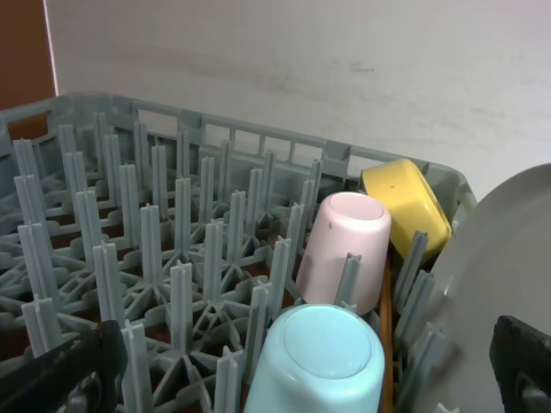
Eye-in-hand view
Question: Say the move that gets the fingers lined up with the blue cup.
Answer: Right 0.6cm, down 5.8cm

Question: Looking at the gripper, is the thin wooden chopstick off to its left or its right?
Answer: Right

Question: By how much should the gripper move forward to bring its tips level with the plate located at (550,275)?
Answer: Around 10.7cm

Question: Is the gripper more to the left than the plate is?
Answer: Yep

